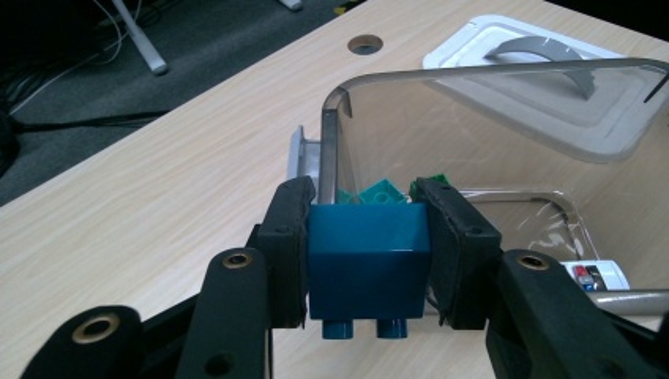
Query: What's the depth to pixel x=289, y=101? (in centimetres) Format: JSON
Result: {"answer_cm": 42.8}
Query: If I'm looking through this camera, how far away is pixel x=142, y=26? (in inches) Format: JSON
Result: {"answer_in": 71.0}
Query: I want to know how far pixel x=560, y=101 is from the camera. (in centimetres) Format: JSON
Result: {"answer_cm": 25.6}
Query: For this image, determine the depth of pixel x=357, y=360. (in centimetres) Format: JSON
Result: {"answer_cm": 25.7}
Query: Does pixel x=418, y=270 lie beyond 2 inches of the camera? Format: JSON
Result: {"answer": true}
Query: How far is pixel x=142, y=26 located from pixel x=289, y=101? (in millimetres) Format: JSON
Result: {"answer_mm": 1842}
